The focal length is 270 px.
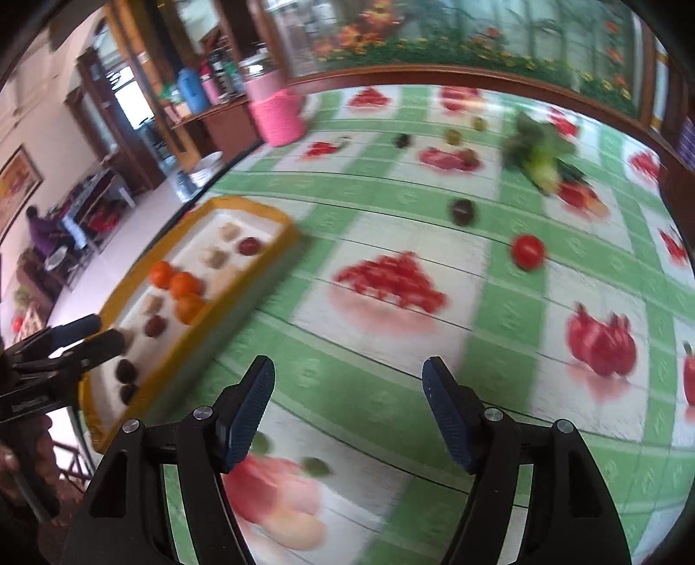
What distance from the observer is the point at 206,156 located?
1721mm

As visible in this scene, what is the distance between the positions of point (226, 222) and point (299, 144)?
0.695 feet

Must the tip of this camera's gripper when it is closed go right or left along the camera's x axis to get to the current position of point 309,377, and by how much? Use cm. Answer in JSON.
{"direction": "left", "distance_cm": 2.7}

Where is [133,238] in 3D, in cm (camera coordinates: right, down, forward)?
(-224.5, -54.7, 213.5)

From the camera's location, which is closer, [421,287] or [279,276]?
[421,287]

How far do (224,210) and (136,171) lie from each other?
12.476ft

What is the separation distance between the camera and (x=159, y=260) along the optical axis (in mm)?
291

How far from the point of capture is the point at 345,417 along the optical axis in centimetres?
16.2

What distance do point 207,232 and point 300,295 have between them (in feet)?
0.633

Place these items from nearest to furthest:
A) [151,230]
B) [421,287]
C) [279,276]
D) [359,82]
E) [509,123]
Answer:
[421,287]
[279,276]
[509,123]
[359,82]
[151,230]

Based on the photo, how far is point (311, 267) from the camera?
0.242 metres

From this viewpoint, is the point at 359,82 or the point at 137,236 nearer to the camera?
the point at 359,82

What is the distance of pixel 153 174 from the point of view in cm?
273.1

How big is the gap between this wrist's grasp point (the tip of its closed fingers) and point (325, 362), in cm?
6.3

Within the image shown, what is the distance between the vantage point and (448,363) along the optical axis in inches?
6.60

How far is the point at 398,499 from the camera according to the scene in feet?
0.406

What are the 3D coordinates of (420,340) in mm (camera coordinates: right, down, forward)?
(53, 36, 182)

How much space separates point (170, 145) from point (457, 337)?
2.584 m

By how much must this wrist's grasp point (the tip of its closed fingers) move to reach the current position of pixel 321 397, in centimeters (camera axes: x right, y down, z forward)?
(-1.8, 3.8, 4.5)

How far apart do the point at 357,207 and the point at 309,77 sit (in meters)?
1.249

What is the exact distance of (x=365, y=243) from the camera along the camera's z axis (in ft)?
0.802

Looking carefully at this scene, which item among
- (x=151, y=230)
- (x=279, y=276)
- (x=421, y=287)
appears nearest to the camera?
(x=421, y=287)

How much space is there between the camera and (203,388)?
19.3cm

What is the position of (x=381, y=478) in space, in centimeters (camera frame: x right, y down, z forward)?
(2.2, 11.6, 13.4)

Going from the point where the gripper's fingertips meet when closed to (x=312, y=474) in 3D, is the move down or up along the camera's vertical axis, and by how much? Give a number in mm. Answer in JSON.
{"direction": "down", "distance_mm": 83}

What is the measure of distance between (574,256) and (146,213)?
3.493 meters

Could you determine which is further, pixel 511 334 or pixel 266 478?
pixel 511 334
